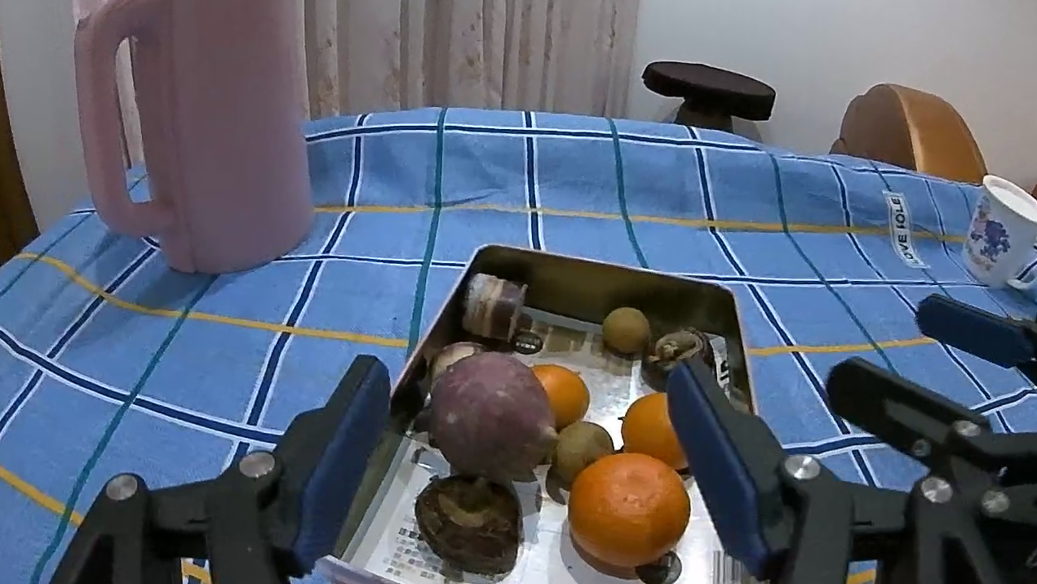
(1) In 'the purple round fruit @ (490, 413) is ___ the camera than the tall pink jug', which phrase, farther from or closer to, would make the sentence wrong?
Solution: farther from
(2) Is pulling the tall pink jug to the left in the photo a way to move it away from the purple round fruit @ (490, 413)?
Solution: yes
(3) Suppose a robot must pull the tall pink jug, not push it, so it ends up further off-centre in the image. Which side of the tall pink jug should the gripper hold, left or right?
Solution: left
